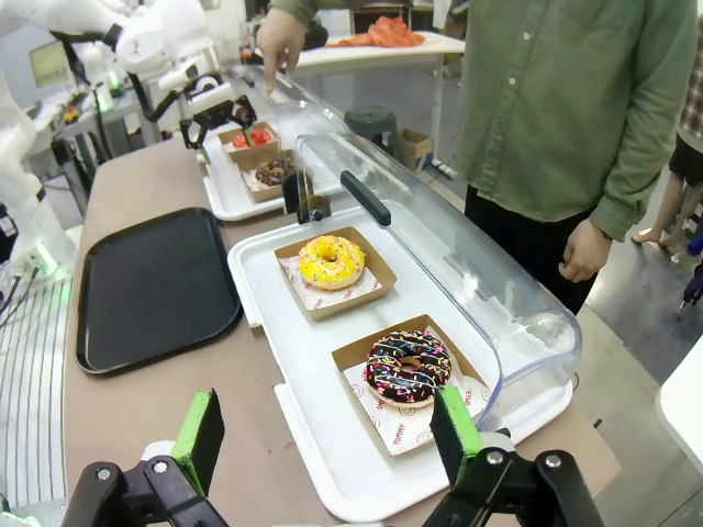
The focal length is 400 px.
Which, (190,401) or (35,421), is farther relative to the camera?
(35,421)

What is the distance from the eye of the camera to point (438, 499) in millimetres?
335

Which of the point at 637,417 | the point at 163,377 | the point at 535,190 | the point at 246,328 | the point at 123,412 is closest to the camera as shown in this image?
the point at 123,412

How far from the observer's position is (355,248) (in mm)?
572

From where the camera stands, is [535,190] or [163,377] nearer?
[163,377]

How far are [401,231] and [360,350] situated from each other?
171mm

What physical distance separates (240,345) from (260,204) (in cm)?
29.3

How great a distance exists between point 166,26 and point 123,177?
0.46 metres

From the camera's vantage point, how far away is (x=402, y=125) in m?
2.63

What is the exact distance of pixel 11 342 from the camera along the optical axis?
2.134 ft

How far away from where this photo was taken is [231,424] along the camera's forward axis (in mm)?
411

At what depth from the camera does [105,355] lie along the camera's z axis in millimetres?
480

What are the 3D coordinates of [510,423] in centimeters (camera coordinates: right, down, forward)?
(15.6, 15.0, 35.2)

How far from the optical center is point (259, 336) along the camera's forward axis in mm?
506

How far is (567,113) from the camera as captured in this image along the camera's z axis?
0.46 meters

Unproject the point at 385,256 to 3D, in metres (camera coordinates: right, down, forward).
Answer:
(0.050, -0.023, 0.607)

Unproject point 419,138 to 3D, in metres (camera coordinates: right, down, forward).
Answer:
(0.433, -0.858, 2.454)

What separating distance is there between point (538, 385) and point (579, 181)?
14.36 inches

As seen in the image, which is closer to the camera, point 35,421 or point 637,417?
point 35,421

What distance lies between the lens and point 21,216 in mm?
693

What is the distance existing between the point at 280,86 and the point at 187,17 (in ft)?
0.77

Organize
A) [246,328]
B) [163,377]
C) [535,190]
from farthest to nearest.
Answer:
[535,190] > [246,328] > [163,377]

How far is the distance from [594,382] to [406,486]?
114.2cm
